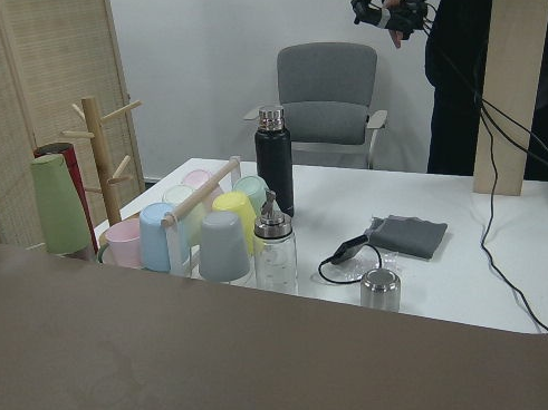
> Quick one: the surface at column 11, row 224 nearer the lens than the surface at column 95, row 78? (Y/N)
Y
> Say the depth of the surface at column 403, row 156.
8.2ft
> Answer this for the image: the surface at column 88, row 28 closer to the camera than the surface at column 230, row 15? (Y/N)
Y
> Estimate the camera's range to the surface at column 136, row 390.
1.7ft
